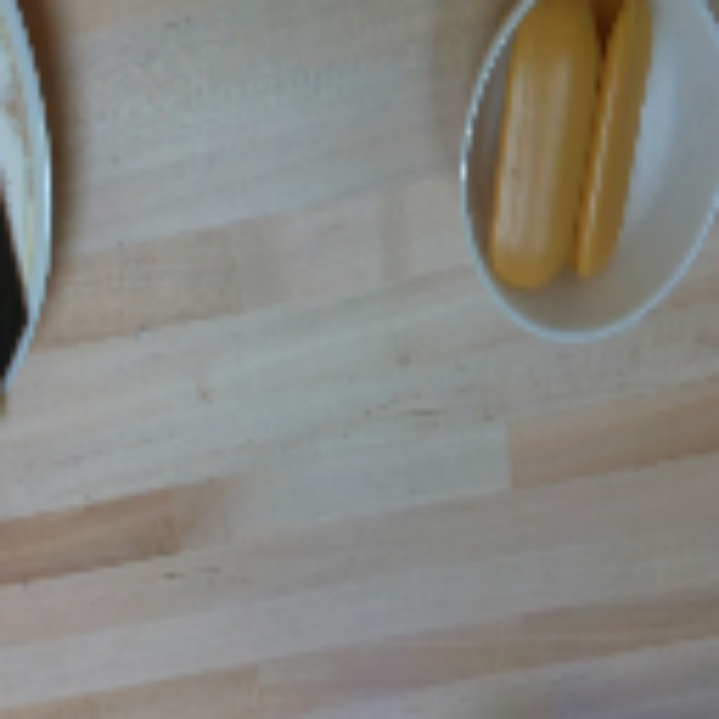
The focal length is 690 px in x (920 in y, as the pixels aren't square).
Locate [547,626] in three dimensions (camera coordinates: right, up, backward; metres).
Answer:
(0.113, -0.121, -0.421)

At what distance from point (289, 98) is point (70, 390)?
0.542 feet

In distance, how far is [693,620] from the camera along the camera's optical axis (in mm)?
421

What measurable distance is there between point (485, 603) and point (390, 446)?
0.10 m

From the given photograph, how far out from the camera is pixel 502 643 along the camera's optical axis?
16.75 inches

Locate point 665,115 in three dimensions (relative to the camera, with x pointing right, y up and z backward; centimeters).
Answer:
(13.4, 8.0, -30.8)

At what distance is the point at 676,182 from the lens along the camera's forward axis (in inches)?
12.04

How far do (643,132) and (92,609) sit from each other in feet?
1.16

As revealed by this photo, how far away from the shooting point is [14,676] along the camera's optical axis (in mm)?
430

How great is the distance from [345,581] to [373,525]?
3.4cm

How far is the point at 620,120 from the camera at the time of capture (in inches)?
11.32

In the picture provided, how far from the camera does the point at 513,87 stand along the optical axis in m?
0.28

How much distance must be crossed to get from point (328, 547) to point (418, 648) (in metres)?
0.08

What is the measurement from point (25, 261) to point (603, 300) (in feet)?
0.86

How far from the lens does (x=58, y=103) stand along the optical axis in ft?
1.04

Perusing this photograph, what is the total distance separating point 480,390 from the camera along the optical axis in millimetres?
369

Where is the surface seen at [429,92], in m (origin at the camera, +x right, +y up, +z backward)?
(0.032, 0.091, -0.317)

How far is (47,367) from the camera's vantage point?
363 mm
